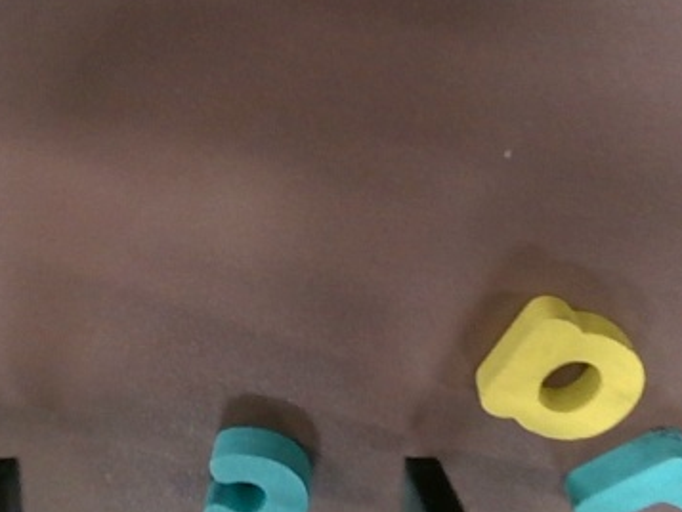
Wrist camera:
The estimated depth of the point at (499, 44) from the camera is 113 millimeters.
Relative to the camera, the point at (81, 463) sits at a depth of 158 millimeters.
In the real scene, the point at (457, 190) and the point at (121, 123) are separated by 57 millimeters, point to point.
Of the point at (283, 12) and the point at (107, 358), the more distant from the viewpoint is the point at (107, 358).
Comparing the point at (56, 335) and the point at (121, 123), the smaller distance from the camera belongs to the point at (121, 123).
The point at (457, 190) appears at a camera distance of 125 millimeters.
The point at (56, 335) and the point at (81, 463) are 34 millimeters apart.
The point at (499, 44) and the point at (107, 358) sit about 92 millimeters from each other.
